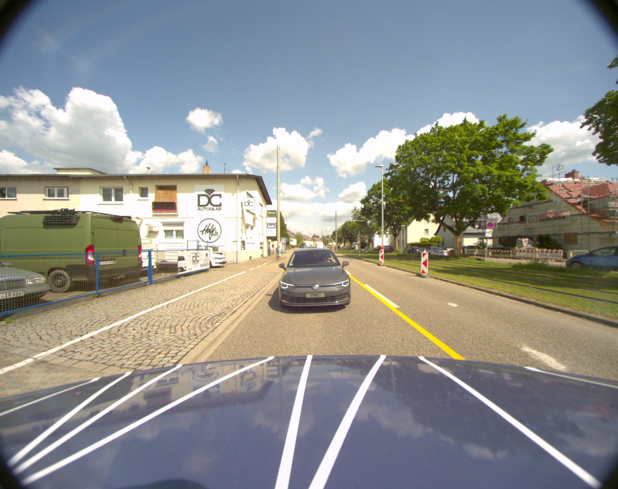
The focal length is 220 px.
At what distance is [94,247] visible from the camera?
685 cm

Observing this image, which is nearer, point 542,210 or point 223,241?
point 223,241

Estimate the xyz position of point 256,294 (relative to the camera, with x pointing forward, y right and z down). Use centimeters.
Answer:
(740, -184, 163)

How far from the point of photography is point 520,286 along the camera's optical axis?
8637 millimetres

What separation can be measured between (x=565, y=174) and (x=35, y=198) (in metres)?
57.7

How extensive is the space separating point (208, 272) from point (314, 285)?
972 cm

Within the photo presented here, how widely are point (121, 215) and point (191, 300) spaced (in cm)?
1711

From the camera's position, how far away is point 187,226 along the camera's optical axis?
706 inches

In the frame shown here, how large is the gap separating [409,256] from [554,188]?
1876cm

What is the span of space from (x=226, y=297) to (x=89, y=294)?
4544 millimetres

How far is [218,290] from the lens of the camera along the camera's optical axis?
7924 millimetres

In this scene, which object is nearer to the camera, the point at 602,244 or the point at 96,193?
the point at 96,193

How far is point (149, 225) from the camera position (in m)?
17.9

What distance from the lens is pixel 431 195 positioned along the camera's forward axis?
21.9m

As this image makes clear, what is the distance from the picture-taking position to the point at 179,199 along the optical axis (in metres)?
17.9

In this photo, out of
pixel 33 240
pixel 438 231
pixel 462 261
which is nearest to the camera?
pixel 33 240

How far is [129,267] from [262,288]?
14.5 ft

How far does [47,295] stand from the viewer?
4.85m

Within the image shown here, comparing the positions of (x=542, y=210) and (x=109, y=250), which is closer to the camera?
(x=109, y=250)

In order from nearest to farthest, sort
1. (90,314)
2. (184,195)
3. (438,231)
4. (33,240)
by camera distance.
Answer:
1. (90,314)
2. (33,240)
3. (184,195)
4. (438,231)

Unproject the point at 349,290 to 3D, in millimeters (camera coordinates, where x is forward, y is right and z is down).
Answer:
(5146, 928, 1034)

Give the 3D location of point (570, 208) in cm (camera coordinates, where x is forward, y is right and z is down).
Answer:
(2436, 2926, -433)

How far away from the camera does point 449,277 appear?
10.8 metres
